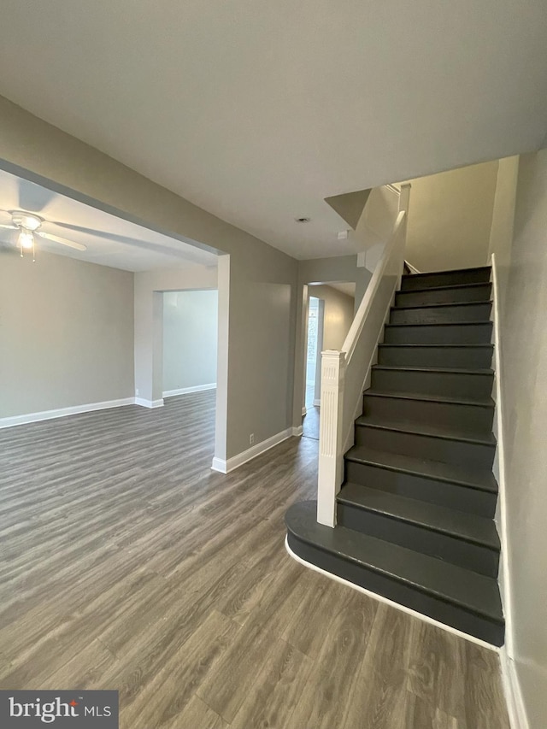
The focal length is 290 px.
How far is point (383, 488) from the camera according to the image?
2.12 meters

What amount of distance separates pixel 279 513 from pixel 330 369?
1.37m

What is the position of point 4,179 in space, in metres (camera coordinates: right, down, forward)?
(-2.00, -1.38, 2.20)

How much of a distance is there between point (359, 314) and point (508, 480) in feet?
4.72

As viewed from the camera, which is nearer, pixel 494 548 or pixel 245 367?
pixel 494 548

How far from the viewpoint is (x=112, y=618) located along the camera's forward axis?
152 cm

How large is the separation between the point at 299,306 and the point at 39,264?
13.2 feet

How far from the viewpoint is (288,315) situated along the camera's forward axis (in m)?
4.09

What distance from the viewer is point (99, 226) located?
313 cm

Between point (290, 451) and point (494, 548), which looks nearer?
point (494, 548)

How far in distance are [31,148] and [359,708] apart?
9.70 ft

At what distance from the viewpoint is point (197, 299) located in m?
7.16

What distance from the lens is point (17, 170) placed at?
1500 mm

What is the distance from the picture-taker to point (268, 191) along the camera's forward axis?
87.5 inches

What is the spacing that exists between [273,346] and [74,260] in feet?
12.4

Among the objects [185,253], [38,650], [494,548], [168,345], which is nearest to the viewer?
[38,650]

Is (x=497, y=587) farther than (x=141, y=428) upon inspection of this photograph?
No

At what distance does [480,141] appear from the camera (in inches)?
61.6

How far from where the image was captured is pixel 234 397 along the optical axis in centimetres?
320

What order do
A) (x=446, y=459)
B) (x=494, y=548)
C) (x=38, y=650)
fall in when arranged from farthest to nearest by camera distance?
1. (x=446, y=459)
2. (x=494, y=548)
3. (x=38, y=650)

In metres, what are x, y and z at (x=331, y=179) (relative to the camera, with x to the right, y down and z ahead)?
(0.39, -1.26, 2.01)

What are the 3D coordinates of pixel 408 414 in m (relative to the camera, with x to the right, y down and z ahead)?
(1.10, 0.41, 2.42)

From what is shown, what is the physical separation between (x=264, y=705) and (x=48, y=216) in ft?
13.0
